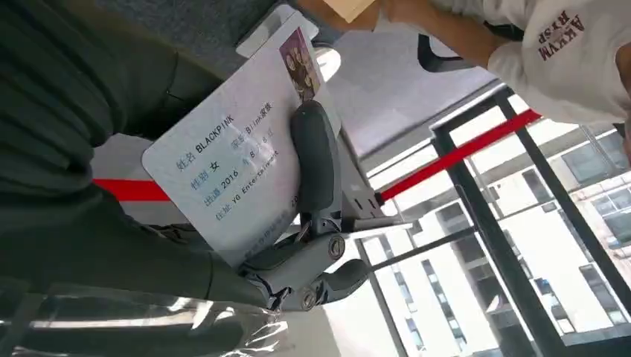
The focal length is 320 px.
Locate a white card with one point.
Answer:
(237,160)

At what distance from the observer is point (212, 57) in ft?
4.635

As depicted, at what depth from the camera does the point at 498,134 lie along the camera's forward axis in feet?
4.150

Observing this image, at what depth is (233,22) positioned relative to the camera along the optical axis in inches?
50.71

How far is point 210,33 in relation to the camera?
1291 millimetres
